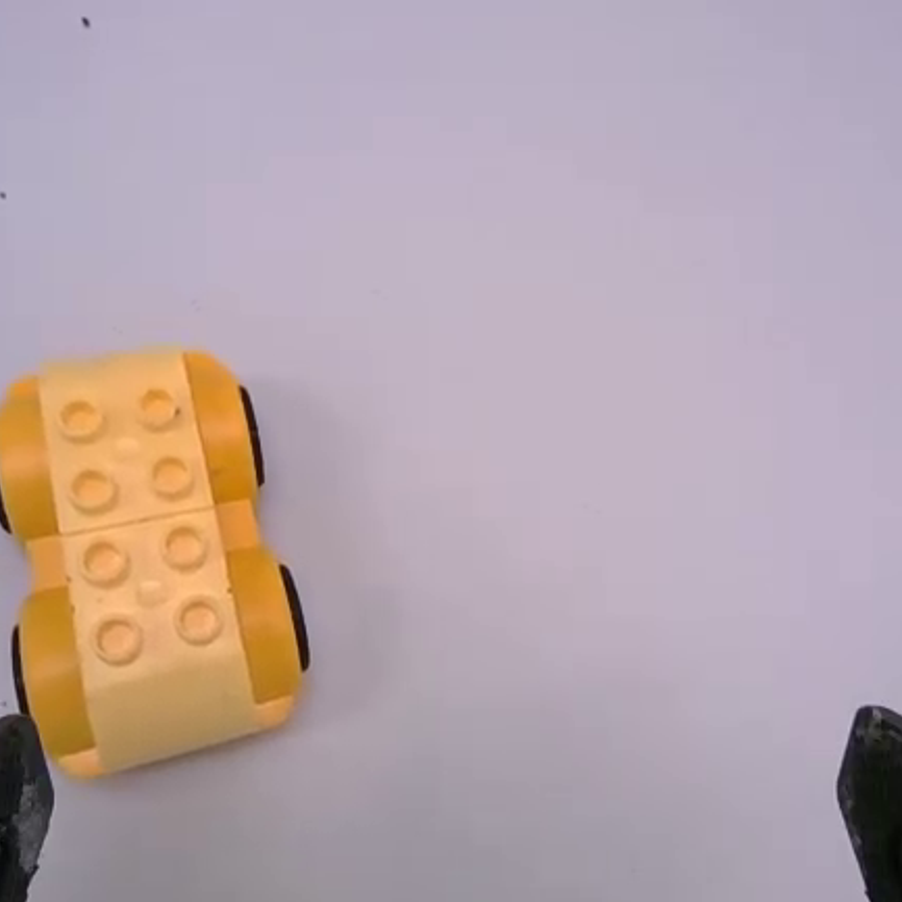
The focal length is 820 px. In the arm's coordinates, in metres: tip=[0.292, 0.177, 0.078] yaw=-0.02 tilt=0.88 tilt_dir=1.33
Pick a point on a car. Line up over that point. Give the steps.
Car: at (148, 555)
Going straight down, the gripper lands at: (329, 781)
Offset right in the image: about -0.044 m
Offset up in the image: about 0.042 m
Image right, in the arm's axes = (cos(yaw), sin(yaw)) = (cos(-0.02), sin(-0.02)) = (1.000, -0.020)
Image up, in the arm's axes = (-sin(yaw), cos(yaw)) = (0.020, 1.000)
Move = offset right * image right + offset up * image up = -0.044 * (1.000, -0.020) + 0.042 * (0.020, 1.000) = (-0.043, 0.043) m
Target = tip + move = (0.292, 0.177) + (-0.043, 0.043) = (0.249, 0.220) m
Distance to move = sqrt((-0.043)^2 + 0.043^2) = 0.061 m
Lined up already (within 0.02 m)? 0.061 >= 0.02, so no
